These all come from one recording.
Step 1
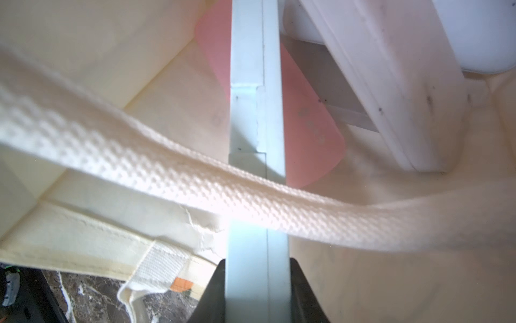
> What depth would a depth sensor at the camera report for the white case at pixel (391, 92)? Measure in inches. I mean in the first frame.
Approx. 4.0 inches.
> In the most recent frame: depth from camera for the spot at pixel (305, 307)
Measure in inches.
Approx. 2.4 inches.
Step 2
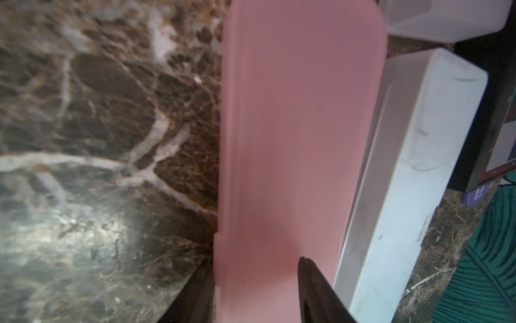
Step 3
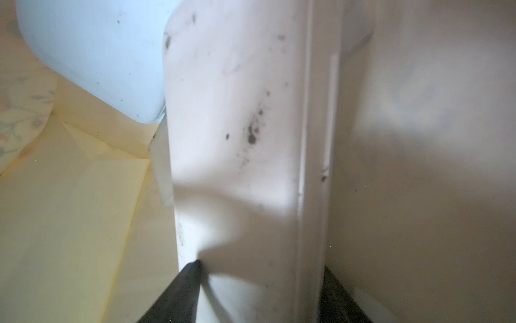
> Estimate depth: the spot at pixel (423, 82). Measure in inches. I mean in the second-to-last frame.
Approx. 3.7 inches.
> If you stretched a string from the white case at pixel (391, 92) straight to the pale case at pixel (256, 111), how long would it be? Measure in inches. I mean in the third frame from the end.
Approx. 3.2 inches.
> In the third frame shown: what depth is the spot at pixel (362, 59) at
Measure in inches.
Approx. 3.4 inches.
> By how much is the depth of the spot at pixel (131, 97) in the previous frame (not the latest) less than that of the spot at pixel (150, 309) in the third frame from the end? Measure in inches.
5.6 inches.
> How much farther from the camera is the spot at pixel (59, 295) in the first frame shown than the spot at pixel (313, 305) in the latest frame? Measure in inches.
6.2 inches.
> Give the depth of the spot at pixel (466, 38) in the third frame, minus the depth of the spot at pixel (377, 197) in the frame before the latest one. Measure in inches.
-1.8 inches.
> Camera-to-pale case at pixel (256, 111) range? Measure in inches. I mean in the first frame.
Approx. 3.2 inches.
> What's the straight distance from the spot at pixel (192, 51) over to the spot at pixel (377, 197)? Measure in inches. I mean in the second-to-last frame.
Approx. 4.8 inches.
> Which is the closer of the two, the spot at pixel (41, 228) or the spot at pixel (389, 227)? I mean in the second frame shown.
The spot at pixel (41, 228).
